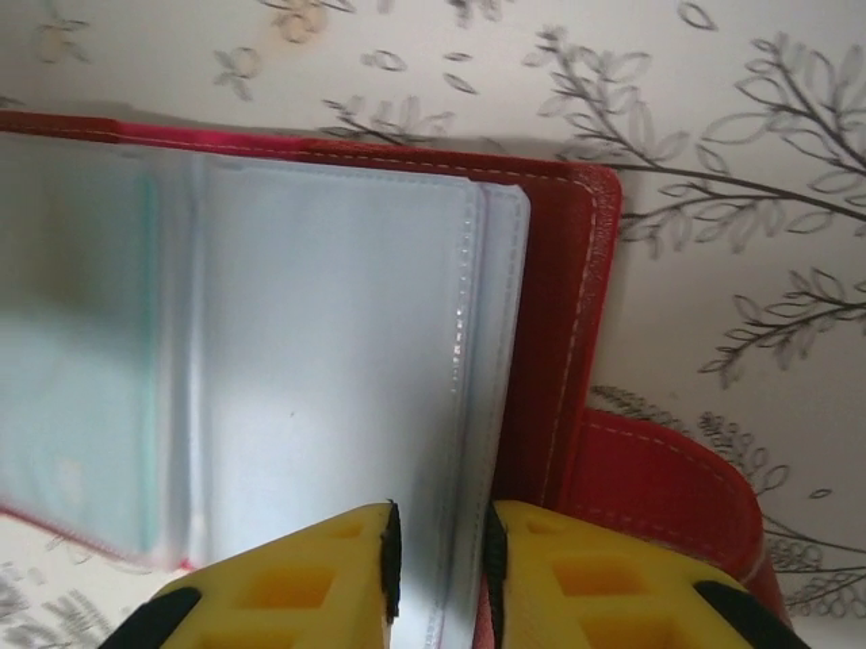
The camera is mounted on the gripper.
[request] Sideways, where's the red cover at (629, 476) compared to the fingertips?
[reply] 1.3 in to the right
